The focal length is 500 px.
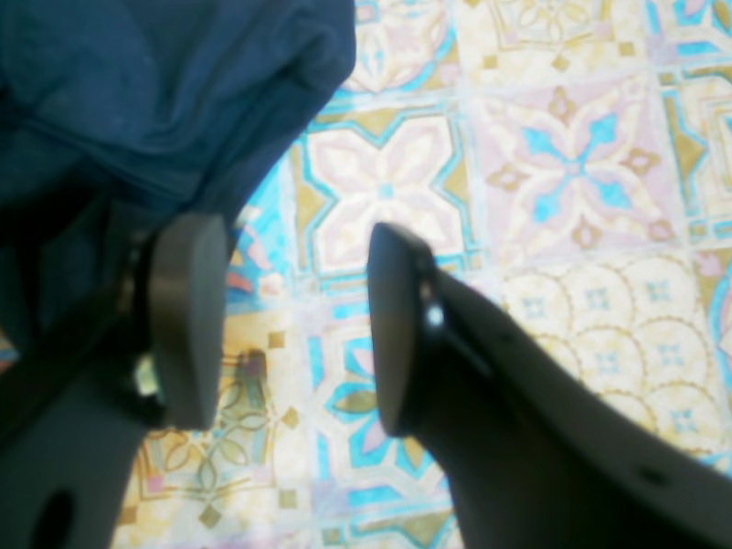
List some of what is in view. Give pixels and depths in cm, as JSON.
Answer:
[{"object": "shirt", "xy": [49, 94], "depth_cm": 16.6}]

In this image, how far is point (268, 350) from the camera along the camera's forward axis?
0.693 ft

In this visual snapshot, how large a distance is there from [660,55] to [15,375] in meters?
0.30

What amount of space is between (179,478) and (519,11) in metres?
0.27

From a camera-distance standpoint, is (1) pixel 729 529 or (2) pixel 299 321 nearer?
(1) pixel 729 529

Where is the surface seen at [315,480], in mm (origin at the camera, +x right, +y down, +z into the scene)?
(-22, 87, 207)

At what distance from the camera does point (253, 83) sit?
194 mm

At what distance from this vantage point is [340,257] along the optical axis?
8.80 inches

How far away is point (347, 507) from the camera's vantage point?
20.8cm

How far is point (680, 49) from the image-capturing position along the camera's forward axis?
27.0 cm

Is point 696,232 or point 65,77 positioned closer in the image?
point 65,77

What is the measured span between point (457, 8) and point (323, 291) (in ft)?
0.50

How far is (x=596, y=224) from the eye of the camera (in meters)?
0.25

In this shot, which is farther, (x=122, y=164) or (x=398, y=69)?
(x=398, y=69)

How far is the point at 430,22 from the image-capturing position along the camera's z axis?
24.9cm

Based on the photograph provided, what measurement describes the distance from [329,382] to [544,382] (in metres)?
0.15

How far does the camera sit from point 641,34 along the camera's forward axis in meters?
0.27

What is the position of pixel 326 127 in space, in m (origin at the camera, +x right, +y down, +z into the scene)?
(-0.019, -0.067, 0.231)
